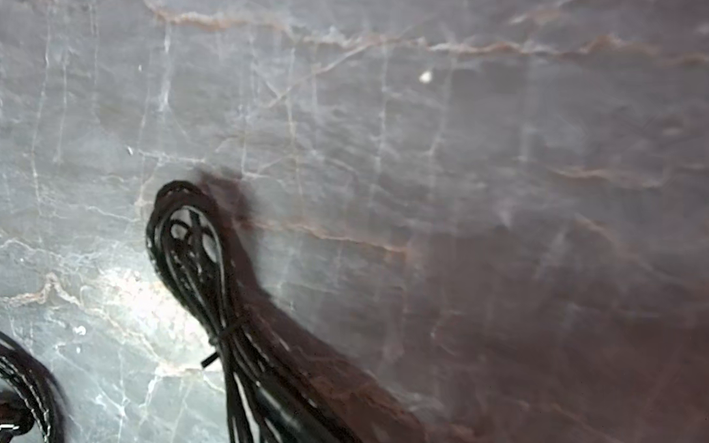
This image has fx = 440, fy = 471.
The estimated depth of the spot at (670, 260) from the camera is 11.4 centimeters.
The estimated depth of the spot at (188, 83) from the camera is 12.1 centimeters.
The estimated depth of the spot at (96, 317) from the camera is 12.8 centimeters.
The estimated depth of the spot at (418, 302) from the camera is 11.9 centimeters.
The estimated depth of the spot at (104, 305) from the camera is 12.7 centimeters.
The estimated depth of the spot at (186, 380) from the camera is 12.6 centimeters.
